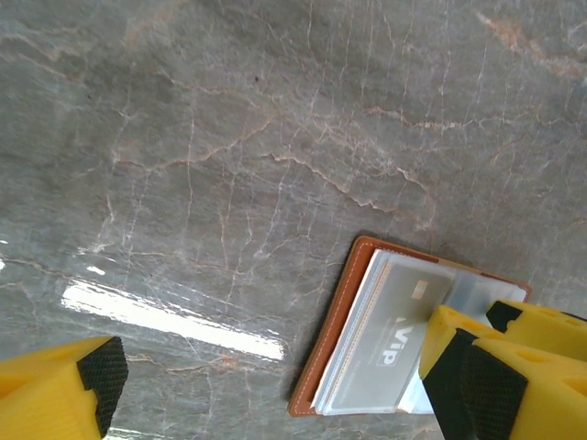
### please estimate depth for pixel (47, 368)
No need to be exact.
about 7 centimeters

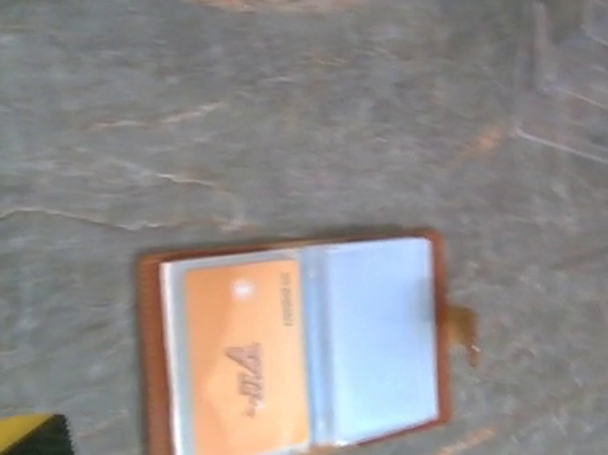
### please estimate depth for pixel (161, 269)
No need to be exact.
about 27 centimeters

